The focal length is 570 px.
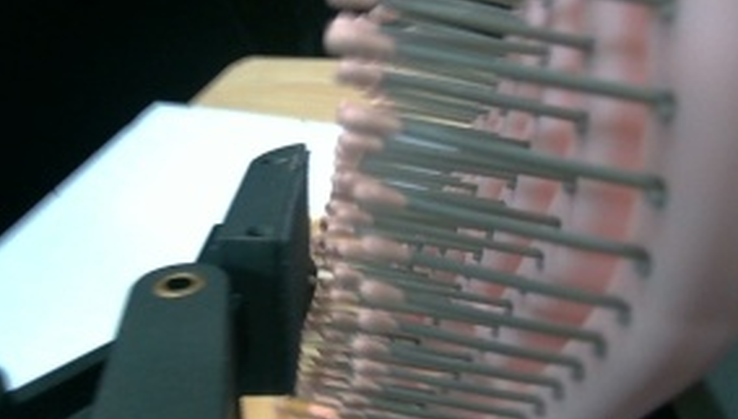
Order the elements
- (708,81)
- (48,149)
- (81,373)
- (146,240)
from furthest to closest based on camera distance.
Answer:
1. (48,149)
2. (146,240)
3. (81,373)
4. (708,81)

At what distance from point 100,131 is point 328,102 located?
2.649 ft

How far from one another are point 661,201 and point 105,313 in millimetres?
348

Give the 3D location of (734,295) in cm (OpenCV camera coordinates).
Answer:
(3.1, 0.7, 4.8)

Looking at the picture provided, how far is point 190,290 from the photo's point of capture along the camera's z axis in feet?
0.229

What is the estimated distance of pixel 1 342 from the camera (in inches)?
13.98

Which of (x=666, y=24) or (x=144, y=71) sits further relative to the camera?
(x=144, y=71)

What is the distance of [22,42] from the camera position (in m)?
0.938

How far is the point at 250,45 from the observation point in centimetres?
131.0

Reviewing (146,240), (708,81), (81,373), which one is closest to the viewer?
(708,81)

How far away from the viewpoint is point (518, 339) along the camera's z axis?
0.063m

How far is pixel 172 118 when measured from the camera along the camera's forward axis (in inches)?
19.35

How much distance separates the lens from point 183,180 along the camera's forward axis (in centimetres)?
41.2

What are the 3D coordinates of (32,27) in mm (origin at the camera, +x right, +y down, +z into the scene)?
(-572, -309, 945)

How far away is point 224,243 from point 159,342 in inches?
0.89

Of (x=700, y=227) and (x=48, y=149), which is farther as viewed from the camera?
(x=48, y=149)

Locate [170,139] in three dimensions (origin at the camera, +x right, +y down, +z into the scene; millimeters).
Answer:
(-165, -58, 467)

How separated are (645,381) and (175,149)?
0.438m

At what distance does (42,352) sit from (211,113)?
22.5 cm

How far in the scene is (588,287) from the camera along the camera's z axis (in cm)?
5.4

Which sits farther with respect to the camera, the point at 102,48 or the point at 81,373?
the point at 102,48

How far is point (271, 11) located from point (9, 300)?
102.8cm

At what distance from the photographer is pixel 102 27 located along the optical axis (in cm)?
103.5
